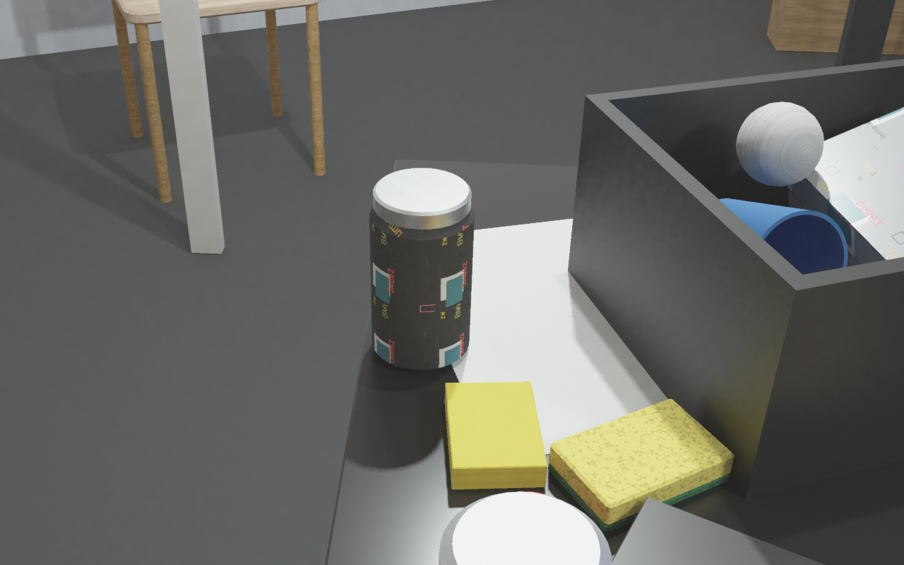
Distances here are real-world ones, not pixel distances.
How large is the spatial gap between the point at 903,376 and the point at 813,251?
0.122 meters

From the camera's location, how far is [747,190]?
0.950m

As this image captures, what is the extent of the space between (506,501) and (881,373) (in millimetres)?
443

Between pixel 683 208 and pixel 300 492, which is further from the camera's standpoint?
pixel 300 492

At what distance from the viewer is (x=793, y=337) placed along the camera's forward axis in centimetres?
64.2

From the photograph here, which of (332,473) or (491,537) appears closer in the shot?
(491,537)

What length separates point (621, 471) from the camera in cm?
69.8

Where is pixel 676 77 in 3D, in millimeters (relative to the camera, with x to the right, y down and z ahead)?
(684, -626, 3201)

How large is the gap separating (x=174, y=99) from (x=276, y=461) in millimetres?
788

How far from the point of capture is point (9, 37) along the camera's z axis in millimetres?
3169

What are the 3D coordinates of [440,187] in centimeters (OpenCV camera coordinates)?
(-0.9, -7.0, 77.5)

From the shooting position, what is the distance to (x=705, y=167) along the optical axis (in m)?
0.920

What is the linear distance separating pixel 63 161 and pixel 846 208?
2243 millimetres

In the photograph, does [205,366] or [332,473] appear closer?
[332,473]

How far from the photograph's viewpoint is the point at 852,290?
2.090 feet

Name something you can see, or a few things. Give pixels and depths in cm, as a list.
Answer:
- ball (780,144): 80.6 cm
- box (494,436): 73.0 cm

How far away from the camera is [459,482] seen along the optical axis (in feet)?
2.329

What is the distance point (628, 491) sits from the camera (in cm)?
68.2
